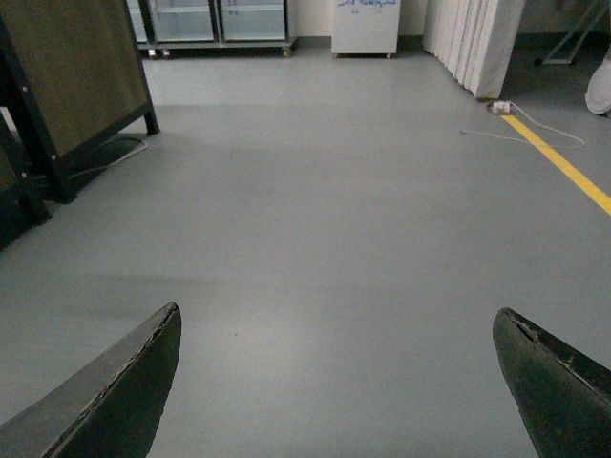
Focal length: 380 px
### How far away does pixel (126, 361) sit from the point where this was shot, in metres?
It's about 0.075 m away.

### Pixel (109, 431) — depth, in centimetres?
6.9 cm.

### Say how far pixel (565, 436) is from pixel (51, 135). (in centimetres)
roughly 136.8 cm

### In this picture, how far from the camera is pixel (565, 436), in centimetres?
7.6 cm from the camera.

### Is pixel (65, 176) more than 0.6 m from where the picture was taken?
Yes.

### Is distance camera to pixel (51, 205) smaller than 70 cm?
No.

